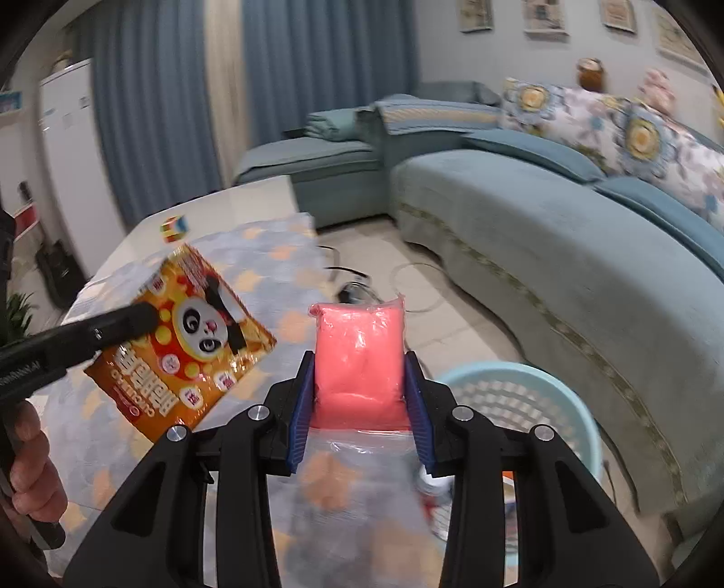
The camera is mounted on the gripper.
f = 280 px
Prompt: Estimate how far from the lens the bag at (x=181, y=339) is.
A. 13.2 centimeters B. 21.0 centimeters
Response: A. 13.2 centimeters

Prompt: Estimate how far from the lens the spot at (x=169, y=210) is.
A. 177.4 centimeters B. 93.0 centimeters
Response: B. 93.0 centimeters

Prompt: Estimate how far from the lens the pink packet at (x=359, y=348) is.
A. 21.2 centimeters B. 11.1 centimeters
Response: B. 11.1 centimeters

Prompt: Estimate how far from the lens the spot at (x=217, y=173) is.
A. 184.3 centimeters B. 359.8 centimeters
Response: A. 184.3 centimeters

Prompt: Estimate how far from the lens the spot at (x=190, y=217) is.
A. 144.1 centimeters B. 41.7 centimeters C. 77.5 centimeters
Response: C. 77.5 centimeters

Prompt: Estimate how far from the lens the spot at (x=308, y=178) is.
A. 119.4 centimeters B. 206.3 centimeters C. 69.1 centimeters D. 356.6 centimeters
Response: A. 119.4 centimeters

